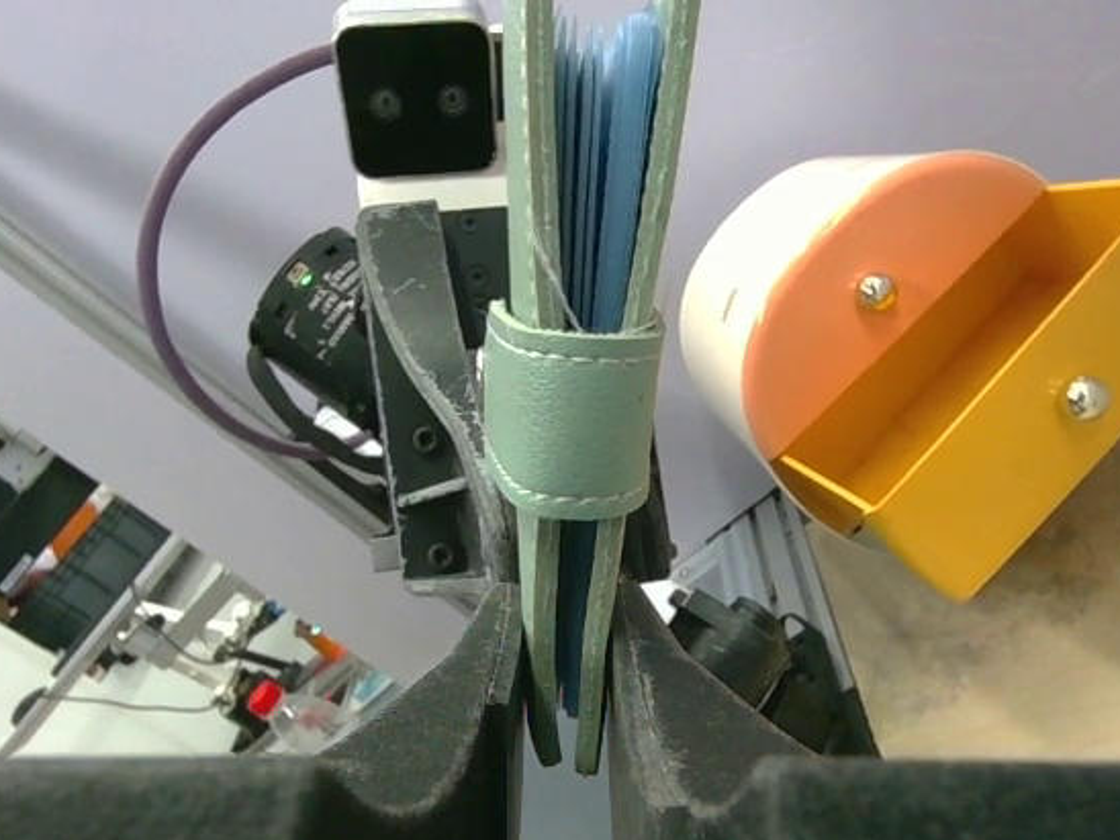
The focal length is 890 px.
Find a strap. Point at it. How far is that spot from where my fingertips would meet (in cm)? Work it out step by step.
Where the fingertips would meet: pixel (566, 596), depth ≈ 15.0 cm
Strap: pixel (569, 383), depth ≈ 10.0 cm
Ahead = object depth − fingertip depth = 10.0 − 15.0 = -5.0 cm
Right of the fingertips ≈ 0.1 cm
Down from the fingertips ≈ -2.9 cm
Distance = √(ahead² + right² + down²) = √((-5.0)² + 0.1² + (-2.9)²) = 5.8 cm
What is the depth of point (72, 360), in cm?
93.3
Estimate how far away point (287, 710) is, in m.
0.858
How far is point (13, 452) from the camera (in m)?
1.114
